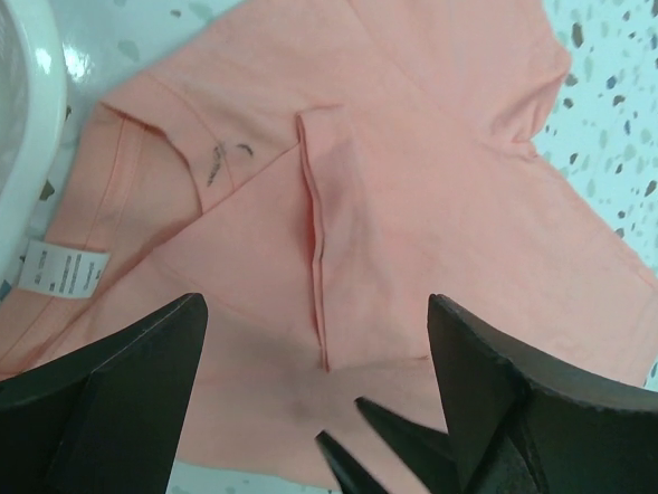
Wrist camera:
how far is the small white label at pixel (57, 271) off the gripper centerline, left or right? left by 13.0 cm
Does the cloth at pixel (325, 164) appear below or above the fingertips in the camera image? above
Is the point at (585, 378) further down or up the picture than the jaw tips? down
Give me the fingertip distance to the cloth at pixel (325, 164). 15.0 cm
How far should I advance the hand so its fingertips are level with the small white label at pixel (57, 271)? 4.6 cm
